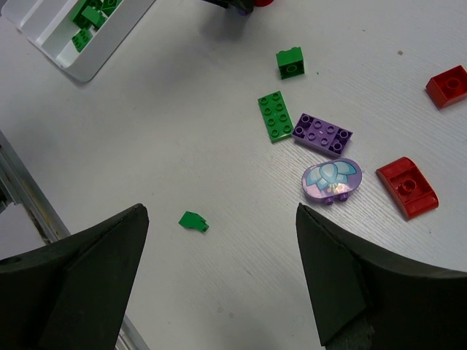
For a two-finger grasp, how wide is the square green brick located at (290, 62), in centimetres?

about 3.2 cm

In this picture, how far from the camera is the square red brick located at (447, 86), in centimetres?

about 30.4 cm

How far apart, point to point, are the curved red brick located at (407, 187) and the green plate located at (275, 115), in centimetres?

about 17.2 cm

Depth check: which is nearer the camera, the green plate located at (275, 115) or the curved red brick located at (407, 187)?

the curved red brick

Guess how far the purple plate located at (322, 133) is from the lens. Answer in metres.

about 0.335 m

